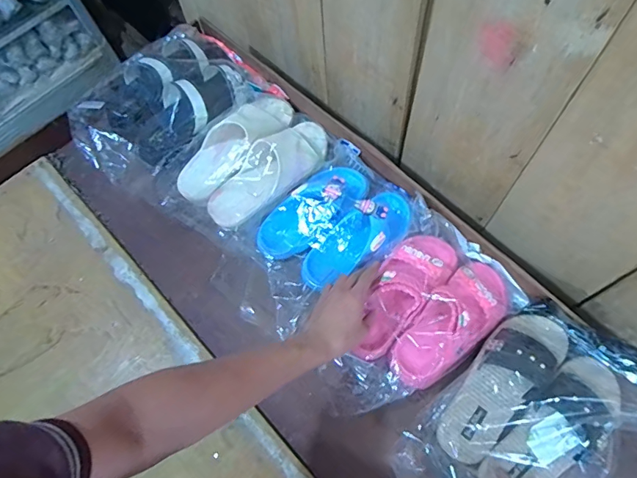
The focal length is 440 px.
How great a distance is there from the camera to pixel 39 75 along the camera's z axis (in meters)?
1.646

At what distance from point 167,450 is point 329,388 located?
291mm

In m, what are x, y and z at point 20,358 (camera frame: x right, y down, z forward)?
(-0.468, 0.187, 0.698)

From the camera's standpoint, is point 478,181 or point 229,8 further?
point 229,8

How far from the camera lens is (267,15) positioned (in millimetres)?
883

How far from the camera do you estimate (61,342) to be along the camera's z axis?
707 millimetres

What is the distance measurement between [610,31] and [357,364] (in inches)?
19.49

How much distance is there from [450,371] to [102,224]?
2.092 feet

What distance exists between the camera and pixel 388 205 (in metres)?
0.715

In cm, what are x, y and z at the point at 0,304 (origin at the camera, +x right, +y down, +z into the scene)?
(-52.5, 10.8, 73.5)

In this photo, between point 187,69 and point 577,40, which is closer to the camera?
point 577,40

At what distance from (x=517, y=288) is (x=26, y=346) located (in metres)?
0.774

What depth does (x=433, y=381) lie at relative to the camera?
0.633m

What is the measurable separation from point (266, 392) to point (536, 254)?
1.699 ft

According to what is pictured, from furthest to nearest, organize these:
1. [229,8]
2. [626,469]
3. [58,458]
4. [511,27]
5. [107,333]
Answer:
[229,8]
[107,333]
[626,469]
[511,27]
[58,458]

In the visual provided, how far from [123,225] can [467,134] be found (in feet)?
1.972

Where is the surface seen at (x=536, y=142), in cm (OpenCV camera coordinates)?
(28.9, -12.8, 59.0)

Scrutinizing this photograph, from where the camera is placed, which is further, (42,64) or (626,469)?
(42,64)

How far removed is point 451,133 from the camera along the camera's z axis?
691 mm

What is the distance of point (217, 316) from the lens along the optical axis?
2.289 feet

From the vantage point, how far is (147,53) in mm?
844

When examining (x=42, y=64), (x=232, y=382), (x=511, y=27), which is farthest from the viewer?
(x=42, y=64)

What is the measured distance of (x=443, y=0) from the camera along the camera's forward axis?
0.545m
